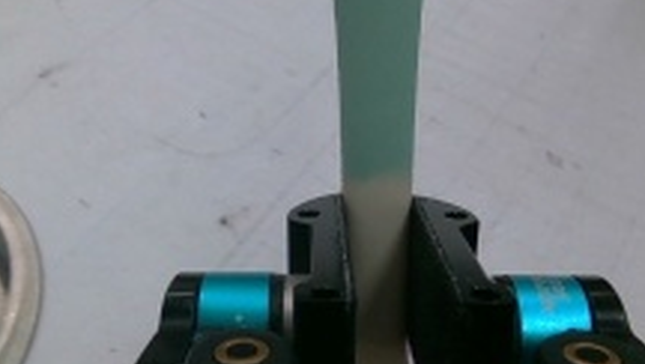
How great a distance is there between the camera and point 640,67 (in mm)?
333

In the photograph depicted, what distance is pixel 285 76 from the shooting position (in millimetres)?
310

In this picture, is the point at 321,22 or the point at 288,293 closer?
the point at 288,293

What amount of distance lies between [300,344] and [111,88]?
25.2 centimetres

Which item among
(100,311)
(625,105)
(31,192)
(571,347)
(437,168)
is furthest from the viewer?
(625,105)

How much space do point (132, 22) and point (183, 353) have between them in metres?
0.28

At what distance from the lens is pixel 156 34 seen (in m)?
0.32

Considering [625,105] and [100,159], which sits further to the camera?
[625,105]

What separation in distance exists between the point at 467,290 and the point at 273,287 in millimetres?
23

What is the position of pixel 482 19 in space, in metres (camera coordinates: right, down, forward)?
(0.084, -0.085, 0.348)

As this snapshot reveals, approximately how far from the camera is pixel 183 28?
0.33 metres

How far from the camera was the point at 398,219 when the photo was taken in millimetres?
93

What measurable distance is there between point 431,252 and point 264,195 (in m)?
0.19

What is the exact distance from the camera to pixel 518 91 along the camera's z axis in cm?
31.6

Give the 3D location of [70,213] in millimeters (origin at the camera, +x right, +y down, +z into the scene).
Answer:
(-100, 13, 254)

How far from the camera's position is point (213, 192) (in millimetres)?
265

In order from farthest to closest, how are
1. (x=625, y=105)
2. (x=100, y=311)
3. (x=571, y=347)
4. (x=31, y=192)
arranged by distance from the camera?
(x=625, y=105), (x=31, y=192), (x=100, y=311), (x=571, y=347)

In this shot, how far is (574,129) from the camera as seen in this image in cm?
30.2

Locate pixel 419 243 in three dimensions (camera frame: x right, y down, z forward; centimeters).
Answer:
(1.3, 0.9, 8.9)

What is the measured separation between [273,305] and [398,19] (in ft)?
0.14

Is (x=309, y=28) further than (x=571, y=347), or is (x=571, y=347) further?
(x=309, y=28)

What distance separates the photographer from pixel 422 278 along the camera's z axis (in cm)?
8.7
